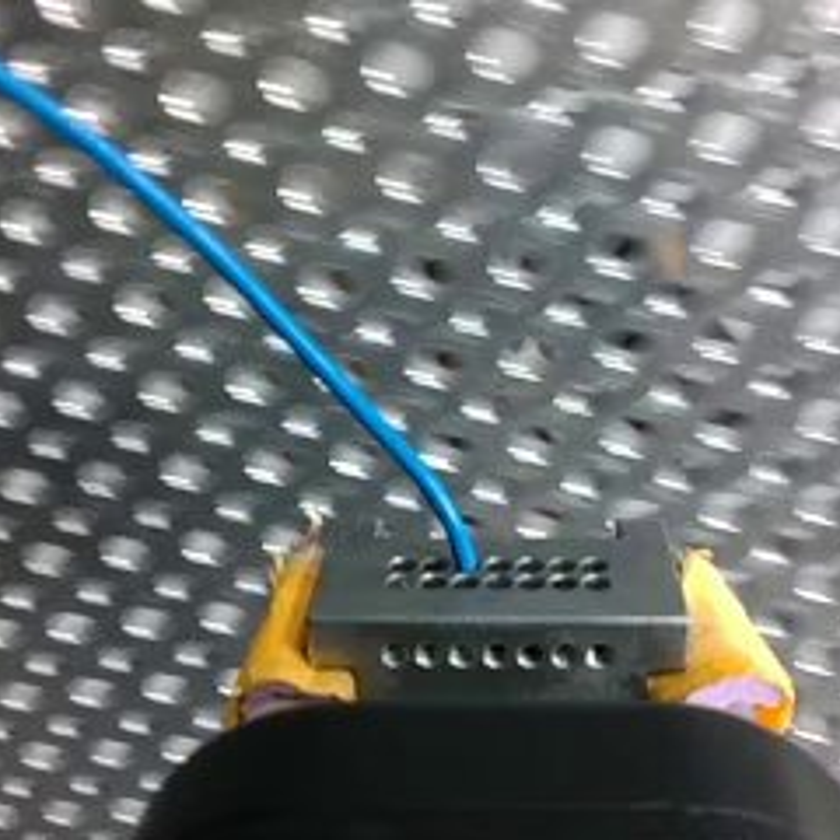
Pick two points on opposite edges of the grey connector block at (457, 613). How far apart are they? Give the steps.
Actual size: about 4.1 cm
Endpoints: (312, 615), (683, 610)
Size in the image = sqrt((683 - 312)^2 + (615 - 610)^2) = 371 px
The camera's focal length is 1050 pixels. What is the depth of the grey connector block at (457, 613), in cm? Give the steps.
Distance = focal length * actual size / size in the image = 1050 * 4.1 / 371 = 11.6 cm
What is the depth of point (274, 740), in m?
0.08
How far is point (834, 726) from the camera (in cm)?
25.2
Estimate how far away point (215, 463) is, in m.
0.24
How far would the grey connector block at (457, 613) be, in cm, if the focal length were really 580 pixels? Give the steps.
Distance = focal length * actual size / size in the image = 580 * 4.1 / 371 = 6.4 cm
